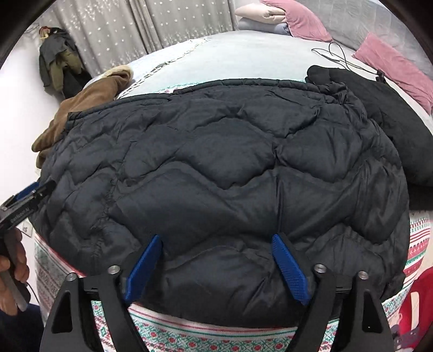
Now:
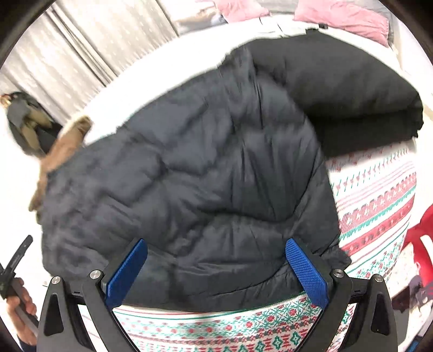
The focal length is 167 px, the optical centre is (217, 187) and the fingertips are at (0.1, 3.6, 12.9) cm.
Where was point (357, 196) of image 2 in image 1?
[414, 237]
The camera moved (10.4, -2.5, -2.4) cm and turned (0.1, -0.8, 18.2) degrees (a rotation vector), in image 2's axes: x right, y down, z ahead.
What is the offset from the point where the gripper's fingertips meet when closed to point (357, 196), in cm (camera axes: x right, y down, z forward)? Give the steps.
In image 1: (414, 237)
Lens distortion: too large to triangulate
Estimated depth: about 13.9 cm
Right of the camera: about 15.9 cm
Down from the camera: about 1.0 cm
From the fingertips = (right, down, depth) - fingertips = (15.9, 1.0, 13.9) - (0.1, 3.6, 12.9) = (15.8, -2.6, 1.0) cm
Would closing now pinch that exact spot? no
